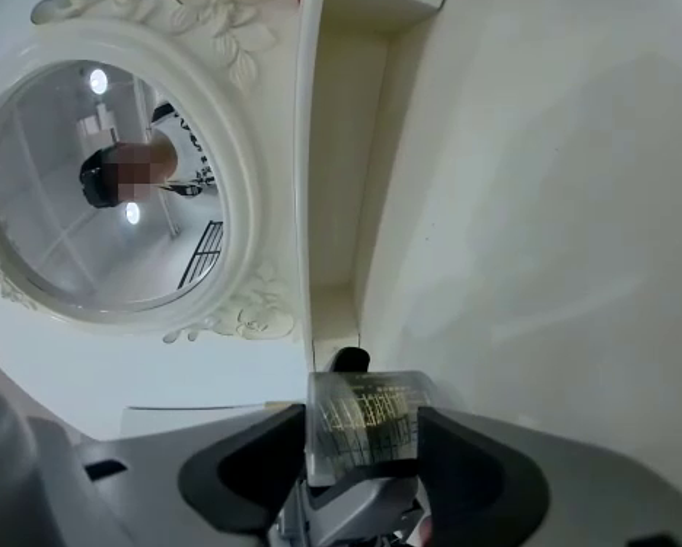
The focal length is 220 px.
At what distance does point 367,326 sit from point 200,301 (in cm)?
30.6

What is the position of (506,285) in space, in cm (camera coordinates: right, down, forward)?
(7.6, 0.4, 8.6)

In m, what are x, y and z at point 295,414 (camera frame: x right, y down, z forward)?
(-0.020, 0.059, 0.081)

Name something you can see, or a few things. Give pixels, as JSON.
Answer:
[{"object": "bottle", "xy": [363, 422]}]

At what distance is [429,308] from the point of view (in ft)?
0.505

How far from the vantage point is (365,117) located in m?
0.227

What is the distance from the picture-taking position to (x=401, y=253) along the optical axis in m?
0.197

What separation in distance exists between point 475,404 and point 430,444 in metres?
0.053

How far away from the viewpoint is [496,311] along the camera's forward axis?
9.2cm

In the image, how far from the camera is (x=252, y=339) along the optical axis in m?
0.474

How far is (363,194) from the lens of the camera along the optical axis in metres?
0.294

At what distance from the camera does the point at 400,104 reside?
6.83 inches

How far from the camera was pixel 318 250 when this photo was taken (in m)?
0.350

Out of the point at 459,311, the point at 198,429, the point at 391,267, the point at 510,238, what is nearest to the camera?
the point at 198,429

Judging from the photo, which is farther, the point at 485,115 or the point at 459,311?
the point at 459,311

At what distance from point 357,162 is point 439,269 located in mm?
189

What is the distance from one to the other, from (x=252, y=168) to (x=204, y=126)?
0.071 metres

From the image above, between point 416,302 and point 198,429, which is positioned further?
point 416,302
